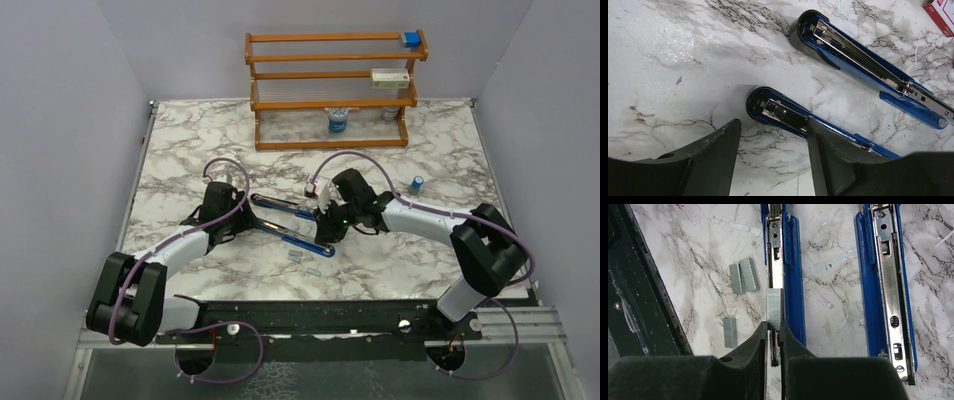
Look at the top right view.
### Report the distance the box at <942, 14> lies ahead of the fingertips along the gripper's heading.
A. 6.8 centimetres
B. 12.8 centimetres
B

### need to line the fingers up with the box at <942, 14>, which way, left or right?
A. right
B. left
A

